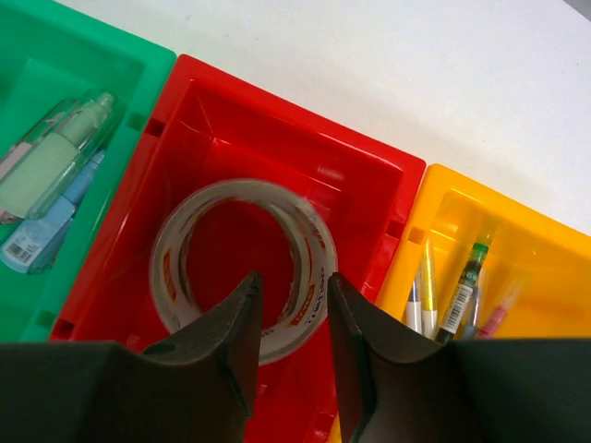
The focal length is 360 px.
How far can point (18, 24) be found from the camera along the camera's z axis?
6.38 inches

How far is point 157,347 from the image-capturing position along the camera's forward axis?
75 millimetres

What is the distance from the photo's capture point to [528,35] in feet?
0.847

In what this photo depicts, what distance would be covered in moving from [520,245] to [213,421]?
0.618 feet

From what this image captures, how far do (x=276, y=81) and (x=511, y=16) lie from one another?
0.177m

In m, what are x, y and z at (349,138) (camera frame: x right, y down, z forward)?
(0.022, -0.037, 0.158)

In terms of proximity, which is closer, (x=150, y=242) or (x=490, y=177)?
(x=150, y=242)

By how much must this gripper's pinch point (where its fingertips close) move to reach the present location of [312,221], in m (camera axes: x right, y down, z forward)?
(0.008, -0.024, 0.018)

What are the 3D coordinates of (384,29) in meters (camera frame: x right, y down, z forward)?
(0.058, -0.133, 0.246)

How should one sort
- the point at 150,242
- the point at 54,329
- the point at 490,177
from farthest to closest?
the point at 490,177, the point at 150,242, the point at 54,329

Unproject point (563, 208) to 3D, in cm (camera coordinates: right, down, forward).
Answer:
(18.5, -1.1, 25.3)

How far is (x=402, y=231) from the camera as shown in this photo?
0.158 metres

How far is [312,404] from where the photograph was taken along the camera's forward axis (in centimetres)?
15.9

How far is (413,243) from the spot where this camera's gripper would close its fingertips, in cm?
5.4

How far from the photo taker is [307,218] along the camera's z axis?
16.7cm

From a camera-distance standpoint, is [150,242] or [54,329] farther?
[150,242]

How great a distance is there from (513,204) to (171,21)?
0.744ft

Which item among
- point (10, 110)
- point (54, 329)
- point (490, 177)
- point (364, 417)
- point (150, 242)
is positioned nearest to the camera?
point (364, 417)

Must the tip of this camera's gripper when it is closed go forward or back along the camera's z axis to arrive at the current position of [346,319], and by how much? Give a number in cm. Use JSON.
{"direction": "back", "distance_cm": 5.6}

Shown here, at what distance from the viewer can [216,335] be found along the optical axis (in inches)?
3.28

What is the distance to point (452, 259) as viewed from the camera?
23.4cm

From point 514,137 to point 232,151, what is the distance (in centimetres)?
19.5

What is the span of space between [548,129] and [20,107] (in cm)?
34.4

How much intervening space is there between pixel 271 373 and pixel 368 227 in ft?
0.357

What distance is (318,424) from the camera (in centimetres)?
15.1

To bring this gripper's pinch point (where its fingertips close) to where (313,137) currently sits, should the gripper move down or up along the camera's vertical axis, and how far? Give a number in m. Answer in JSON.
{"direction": "up", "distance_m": 0.061}
